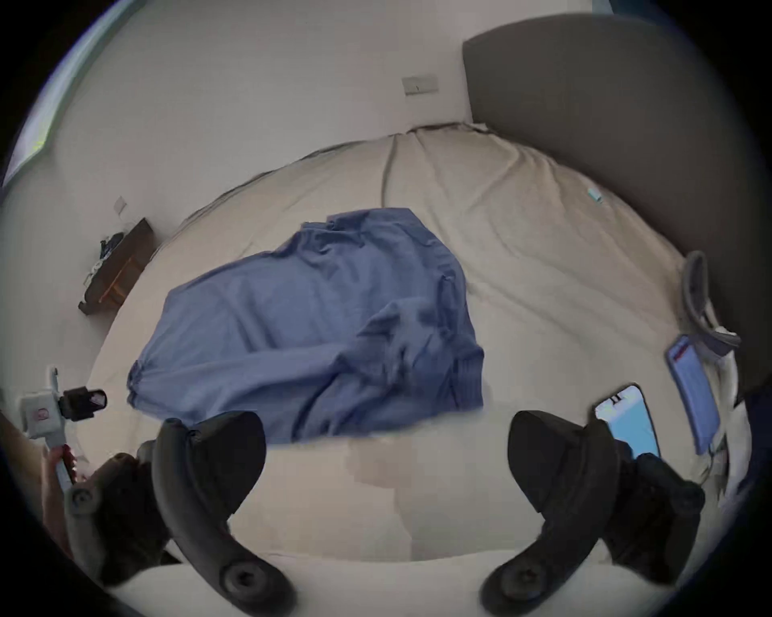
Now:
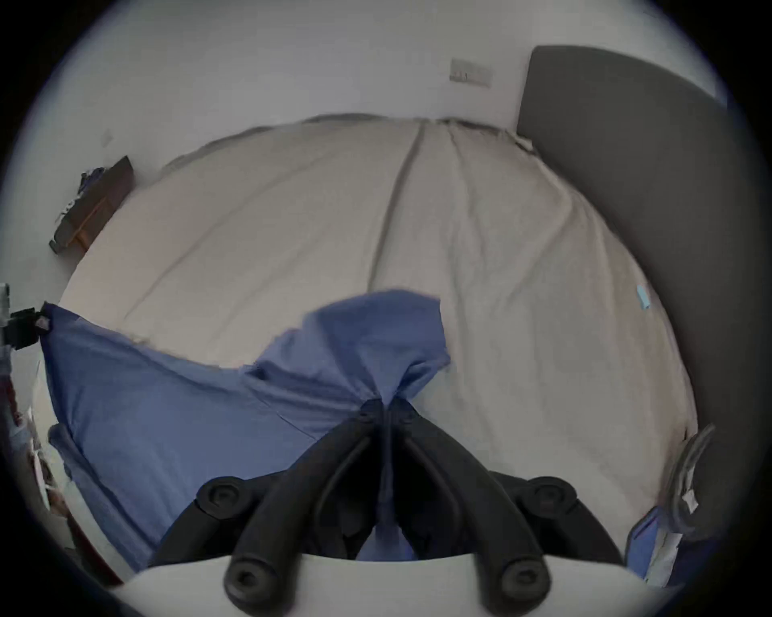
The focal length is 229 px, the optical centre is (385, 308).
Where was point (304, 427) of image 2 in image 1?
[357, 283]
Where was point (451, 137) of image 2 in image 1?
[418, 139]
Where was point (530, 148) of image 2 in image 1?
[485, 129]
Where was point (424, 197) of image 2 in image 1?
[405, 179]
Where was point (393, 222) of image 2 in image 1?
[388, 195]
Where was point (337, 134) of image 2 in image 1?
[331, 161]
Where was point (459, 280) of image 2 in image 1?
[435, 209]
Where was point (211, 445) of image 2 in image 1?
[292, 322]
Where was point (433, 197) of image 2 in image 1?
[411, 177]
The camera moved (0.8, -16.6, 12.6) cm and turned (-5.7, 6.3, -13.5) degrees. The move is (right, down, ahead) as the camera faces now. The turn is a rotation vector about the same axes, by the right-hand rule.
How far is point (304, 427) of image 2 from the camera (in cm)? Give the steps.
Match in image 1: (357, 283)
Lens distortion: too large to triangulate
Depth ~ 15.7 cm
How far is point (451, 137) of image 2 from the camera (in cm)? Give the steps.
Match in image 1: (418, 139)
Lens distortion: too large to triangulate
Depth ~ 59.1 cm
